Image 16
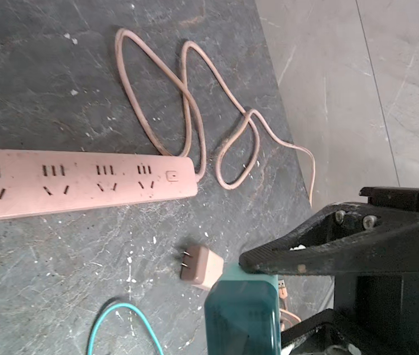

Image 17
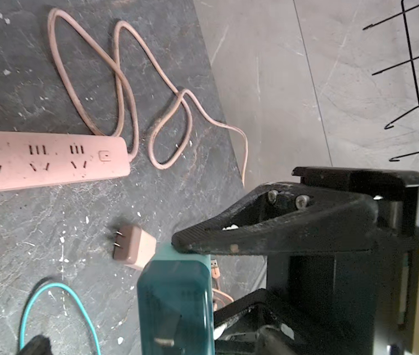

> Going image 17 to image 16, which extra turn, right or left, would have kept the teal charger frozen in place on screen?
right
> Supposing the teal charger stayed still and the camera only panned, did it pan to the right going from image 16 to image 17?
yes
